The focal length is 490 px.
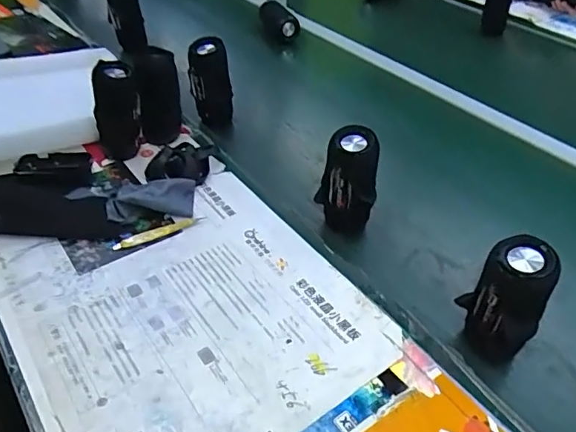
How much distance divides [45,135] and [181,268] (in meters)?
0.407

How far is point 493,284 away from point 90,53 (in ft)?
3.216

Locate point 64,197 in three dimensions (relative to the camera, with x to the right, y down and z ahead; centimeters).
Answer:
(-32.1, -2.6, 70.3)

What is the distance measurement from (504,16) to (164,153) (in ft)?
3.509

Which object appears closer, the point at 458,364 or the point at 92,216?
the point at 458,364

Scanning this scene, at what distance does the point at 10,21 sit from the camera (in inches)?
50.85

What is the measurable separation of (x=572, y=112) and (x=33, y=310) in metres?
1.411

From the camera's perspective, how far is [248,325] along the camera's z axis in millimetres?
570

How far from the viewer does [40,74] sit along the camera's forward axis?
102.7 centimetres

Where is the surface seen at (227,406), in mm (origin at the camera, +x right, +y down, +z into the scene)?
(-61, 192, 493)

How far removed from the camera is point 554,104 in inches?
54.72

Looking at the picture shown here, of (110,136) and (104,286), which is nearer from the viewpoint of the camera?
(104,286)

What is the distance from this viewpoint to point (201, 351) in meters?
0.542

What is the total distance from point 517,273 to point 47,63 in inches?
40.56

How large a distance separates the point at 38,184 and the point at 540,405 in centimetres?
71.1

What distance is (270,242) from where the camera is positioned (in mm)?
674

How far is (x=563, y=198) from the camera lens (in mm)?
1114

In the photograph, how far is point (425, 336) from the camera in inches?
21.96

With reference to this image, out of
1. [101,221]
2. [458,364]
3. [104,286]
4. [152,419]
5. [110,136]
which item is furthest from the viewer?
[110,136]

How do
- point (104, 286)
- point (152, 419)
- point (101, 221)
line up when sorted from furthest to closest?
point (101, 221), point (104, 286), point (152, 419)

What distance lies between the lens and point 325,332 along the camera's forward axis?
56.5 centimetres

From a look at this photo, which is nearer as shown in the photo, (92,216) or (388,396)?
(388,396)

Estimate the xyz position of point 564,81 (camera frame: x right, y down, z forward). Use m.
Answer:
(0.756, -0.369, 1.354)
